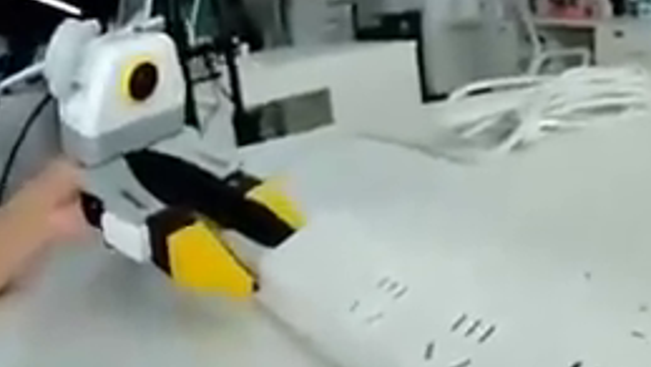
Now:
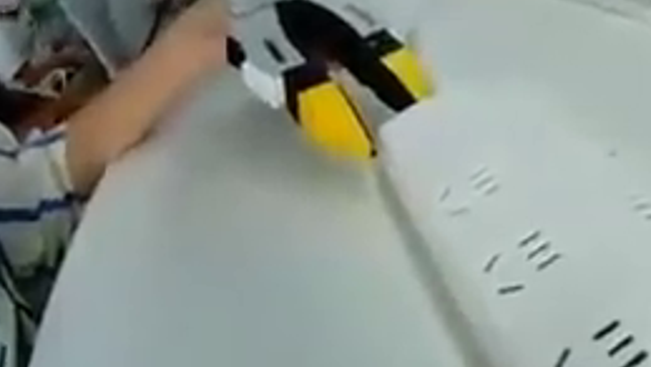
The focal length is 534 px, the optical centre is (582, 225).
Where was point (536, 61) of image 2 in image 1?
[365, 219]
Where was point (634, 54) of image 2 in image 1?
[468, 202]
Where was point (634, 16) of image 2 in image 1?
[475, 162]
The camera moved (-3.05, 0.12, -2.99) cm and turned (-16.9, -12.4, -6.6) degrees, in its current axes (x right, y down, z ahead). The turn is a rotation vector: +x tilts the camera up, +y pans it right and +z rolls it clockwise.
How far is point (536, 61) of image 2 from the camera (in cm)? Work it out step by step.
In image 1: (365, 219)
Lens distortion: too large to triangulate
Estimated depth ~ 36.9 cm
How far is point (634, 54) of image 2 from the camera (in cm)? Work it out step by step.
In image 1: (468, 202)
Lens distortion: too large to triangulate
Estimated depth ~ 37.5 cm
